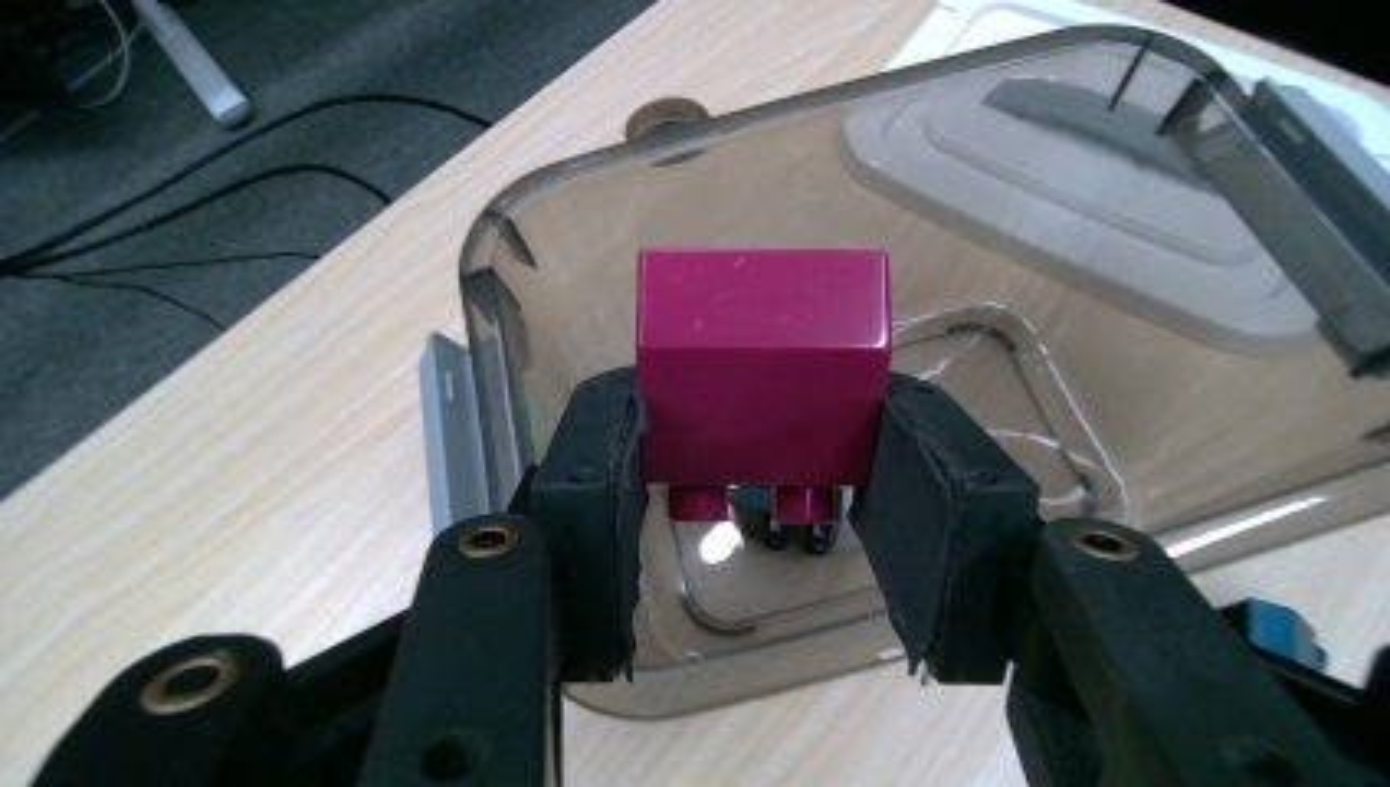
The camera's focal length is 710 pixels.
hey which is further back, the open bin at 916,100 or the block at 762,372 the open bin
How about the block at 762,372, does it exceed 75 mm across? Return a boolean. false
